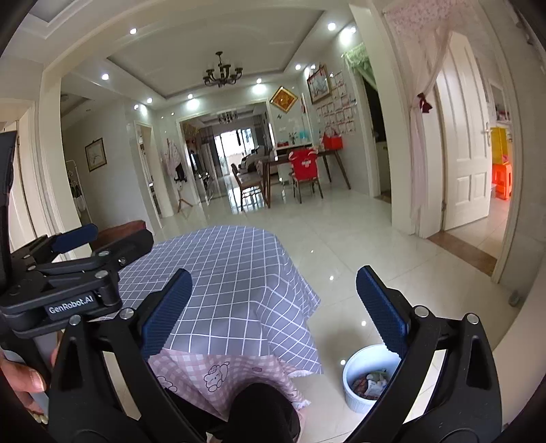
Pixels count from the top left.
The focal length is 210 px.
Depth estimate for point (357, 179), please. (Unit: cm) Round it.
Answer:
Depth: 307 cm.
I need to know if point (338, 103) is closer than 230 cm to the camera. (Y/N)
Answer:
N.
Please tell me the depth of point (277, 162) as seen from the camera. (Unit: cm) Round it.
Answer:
About 318 cm.
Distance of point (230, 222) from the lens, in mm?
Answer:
Estimated at 2996 mm.
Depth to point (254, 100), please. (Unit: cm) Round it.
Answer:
That's 433 cm.
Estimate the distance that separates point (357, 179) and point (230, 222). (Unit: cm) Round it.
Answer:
It comes to 204 cm.
